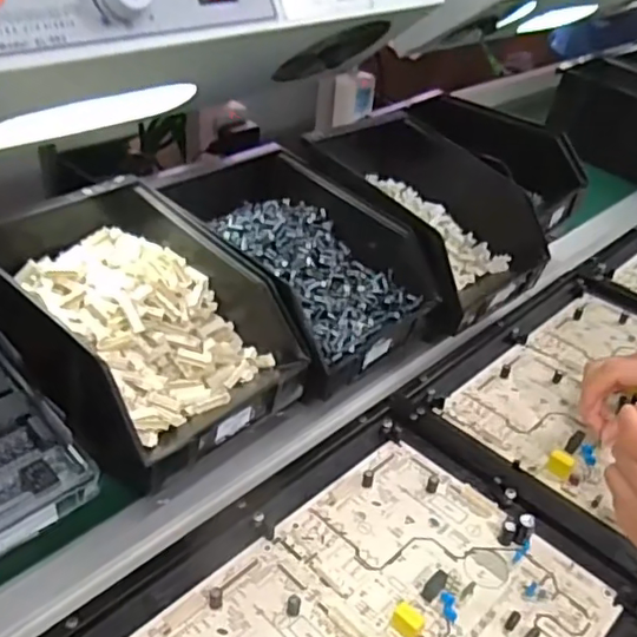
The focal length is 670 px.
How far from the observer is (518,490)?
19.68 inches

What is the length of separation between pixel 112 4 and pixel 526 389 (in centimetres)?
45.7

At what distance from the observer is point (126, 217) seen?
59.6cm

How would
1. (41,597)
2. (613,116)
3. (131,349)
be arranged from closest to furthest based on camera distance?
1. (41,597)
2. (131,349)
3. (613,116)

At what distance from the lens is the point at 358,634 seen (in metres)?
0.41

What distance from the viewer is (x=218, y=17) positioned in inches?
18.07

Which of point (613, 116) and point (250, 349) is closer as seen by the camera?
point (250, 349)

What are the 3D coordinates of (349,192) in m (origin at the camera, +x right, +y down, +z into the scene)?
(0.029, -0.118, 0.630)

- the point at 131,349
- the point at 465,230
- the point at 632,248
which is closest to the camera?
the point at 131,349

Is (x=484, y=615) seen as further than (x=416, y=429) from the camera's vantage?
No

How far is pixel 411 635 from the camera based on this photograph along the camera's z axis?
0.41 metres

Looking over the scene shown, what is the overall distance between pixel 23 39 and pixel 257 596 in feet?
1.18

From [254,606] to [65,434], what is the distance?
160 mm

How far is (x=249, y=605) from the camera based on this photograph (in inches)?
16.76

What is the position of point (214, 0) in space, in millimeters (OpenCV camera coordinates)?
(-70, -214, 453)

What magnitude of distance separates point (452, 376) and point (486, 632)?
0.24 meters

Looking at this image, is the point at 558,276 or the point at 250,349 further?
the point at 558,276

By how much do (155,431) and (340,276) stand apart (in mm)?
234

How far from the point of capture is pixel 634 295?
0.74 metres

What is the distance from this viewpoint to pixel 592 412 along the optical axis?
1.796ft

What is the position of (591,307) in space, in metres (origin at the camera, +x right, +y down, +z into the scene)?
(0.296, -0.012, 0.727)

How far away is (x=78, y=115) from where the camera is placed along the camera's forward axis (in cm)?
49.5

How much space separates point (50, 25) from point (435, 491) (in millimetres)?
405
